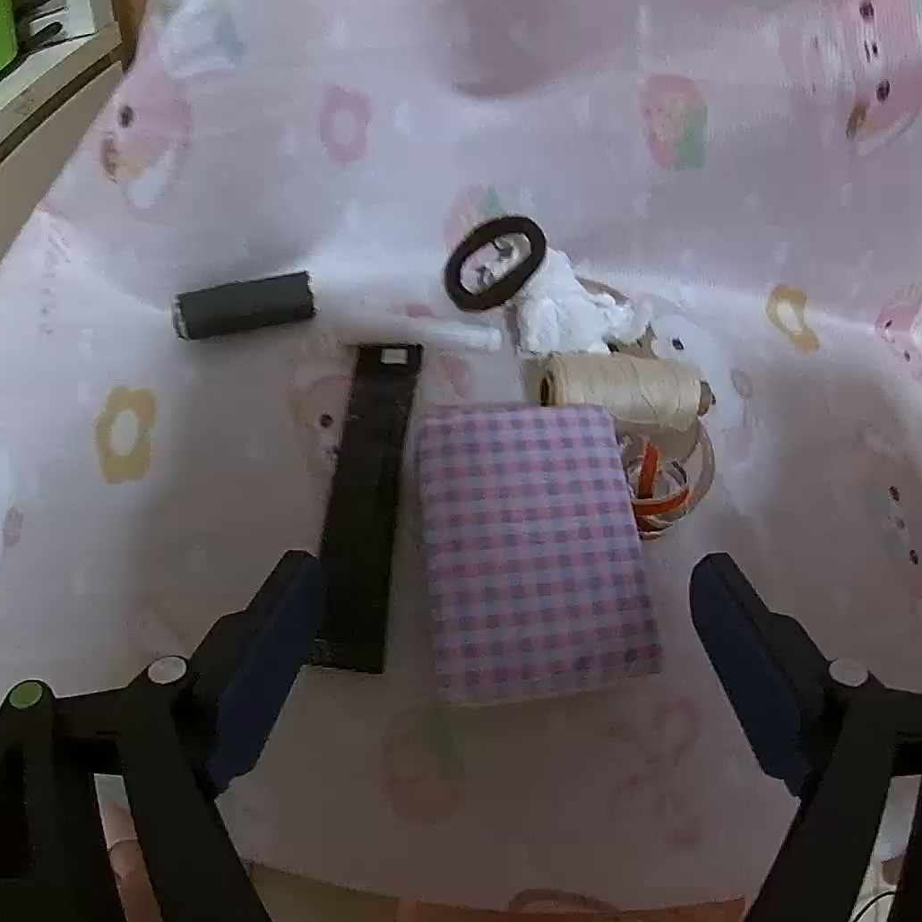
Which of these is closer to the viewer: the lilac gingham pack @ (534, 570) or the dark grey spool @ (244, 305)?
[A] the dark grey spool [B] the lilac gingham pack

B

Could you figure out which of the black strap @ (369, 503) and the crumpled white tissue @ (565, 314) is farther away?
[A] the black strap [B] the crumpled white tissue

B

What's the actual width across the lilac gingham pack @ (534, 570)?
[A] 0.5 inches [B] 2.0 inches [C] 1.0 inches

B

dist the pink cartoon-print cloth @ (597, 37) to the crumpled white tissue @ (565, 314)?
[A] 3.7 inches [B] 2.3 inches

A

